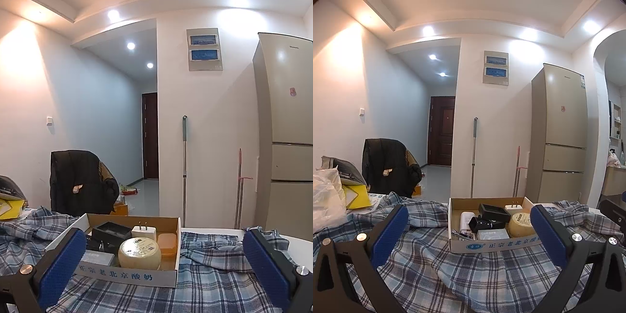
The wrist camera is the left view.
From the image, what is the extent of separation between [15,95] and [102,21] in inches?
51.09

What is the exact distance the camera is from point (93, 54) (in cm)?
265.0

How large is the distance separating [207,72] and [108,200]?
145.8 centimetres

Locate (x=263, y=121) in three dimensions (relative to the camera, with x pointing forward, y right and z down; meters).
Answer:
(1.290, 0.832, -0.295)

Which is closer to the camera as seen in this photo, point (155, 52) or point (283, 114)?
point (283, 114)

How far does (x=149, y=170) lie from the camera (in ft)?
15.285

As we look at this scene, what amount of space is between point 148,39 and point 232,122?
177.4 centimetres

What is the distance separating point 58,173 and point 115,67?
8.743 feet

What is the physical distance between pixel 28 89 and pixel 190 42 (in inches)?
68.44

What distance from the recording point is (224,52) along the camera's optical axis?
151.8cm

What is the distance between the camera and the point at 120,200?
2.357 meters

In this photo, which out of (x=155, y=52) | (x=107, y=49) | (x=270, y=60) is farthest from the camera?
(x=155, y=52)

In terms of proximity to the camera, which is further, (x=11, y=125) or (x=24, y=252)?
(x=11, y=125)

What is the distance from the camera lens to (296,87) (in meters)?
0.934

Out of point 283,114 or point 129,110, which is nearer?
point 283,114

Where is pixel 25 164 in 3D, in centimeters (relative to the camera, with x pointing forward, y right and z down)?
(160.7, -136.2, 4.9)

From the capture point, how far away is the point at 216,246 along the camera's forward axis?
32.5cm

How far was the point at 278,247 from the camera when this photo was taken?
0.265 metres

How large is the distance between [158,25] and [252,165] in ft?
5.734

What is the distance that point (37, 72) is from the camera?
1.653 meters

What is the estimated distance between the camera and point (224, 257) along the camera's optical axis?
0.285 metres

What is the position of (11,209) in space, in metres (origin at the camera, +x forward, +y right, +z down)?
(0.457, -0.474, 0.155)

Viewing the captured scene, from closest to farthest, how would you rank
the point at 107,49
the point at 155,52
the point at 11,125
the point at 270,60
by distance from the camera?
the point at 270,60
the point at 11,125
the point at 107,49
the point at 155,52
